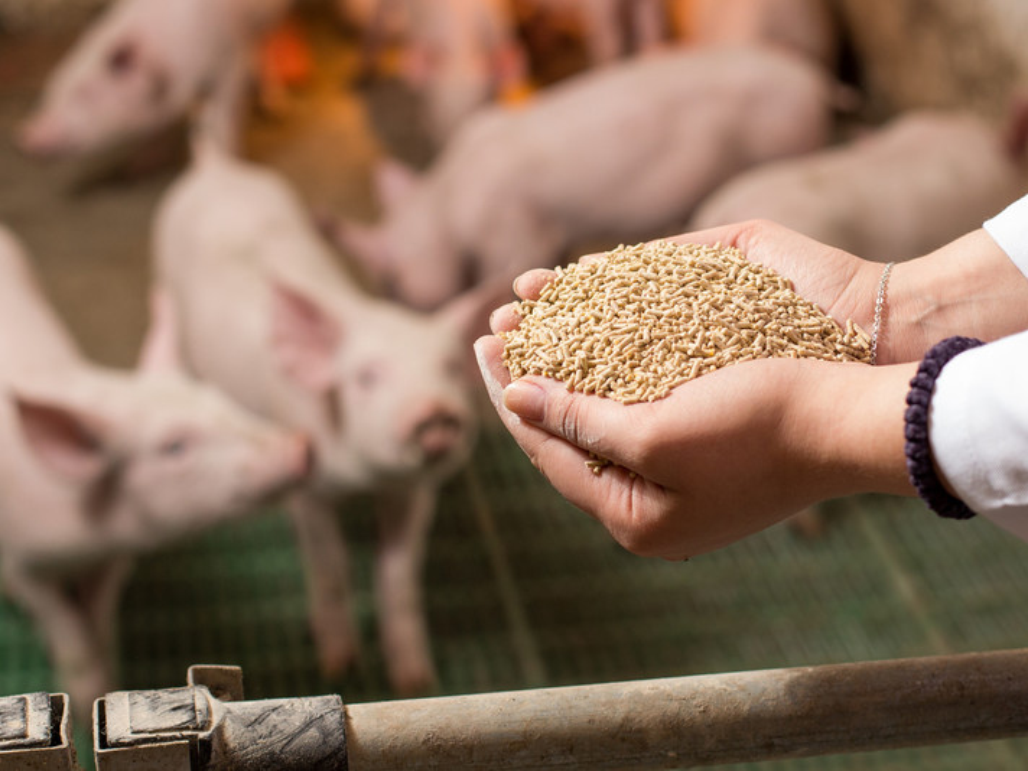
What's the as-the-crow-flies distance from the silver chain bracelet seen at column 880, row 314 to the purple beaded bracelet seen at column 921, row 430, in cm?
15.1 centimeters
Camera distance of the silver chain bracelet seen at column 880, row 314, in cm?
85.4 centimeters
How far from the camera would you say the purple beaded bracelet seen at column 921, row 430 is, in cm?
70.9 centimeters
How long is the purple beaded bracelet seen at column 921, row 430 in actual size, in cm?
6.1 centimeters
